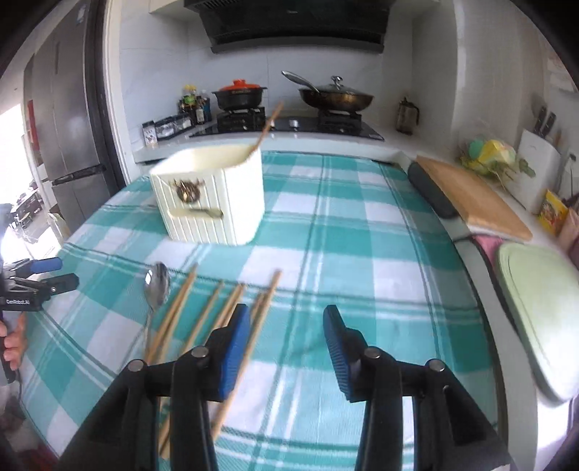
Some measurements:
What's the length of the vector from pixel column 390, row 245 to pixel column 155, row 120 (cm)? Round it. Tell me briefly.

111 centimeters

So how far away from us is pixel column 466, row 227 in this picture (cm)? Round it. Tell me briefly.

Roughly 27 centimeters from the viewpoint.

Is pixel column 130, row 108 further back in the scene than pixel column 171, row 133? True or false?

False

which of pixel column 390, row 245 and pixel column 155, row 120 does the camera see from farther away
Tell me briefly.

Pixel column 155, row 120, I'd say.

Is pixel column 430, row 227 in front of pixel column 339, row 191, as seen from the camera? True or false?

True

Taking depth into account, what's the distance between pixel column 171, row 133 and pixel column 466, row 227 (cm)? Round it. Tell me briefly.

My estimate is 110 centimeters.

